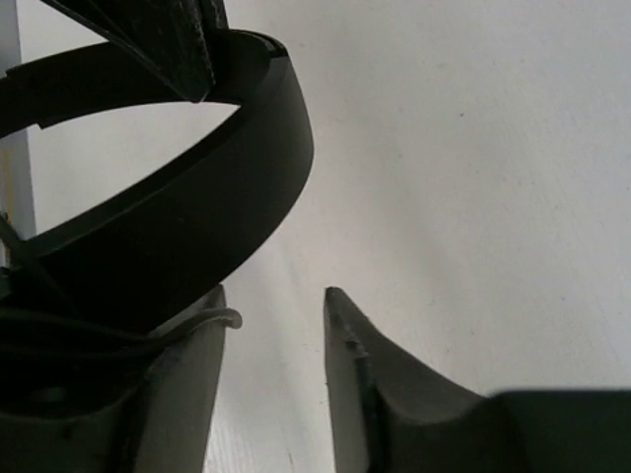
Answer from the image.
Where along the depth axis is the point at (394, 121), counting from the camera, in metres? roughly 0.42 m
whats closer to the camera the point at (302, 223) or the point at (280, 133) the point at (280, 133)
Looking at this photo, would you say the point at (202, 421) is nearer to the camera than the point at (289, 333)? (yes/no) yes
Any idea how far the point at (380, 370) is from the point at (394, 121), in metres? roughly 0.36 m
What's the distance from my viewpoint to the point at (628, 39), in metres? roughly 0.43 m
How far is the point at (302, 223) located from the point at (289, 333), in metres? roughly 0.08 m
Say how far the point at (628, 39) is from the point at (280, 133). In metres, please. roughly 0.44 m
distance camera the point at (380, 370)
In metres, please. roughly 0.09 m
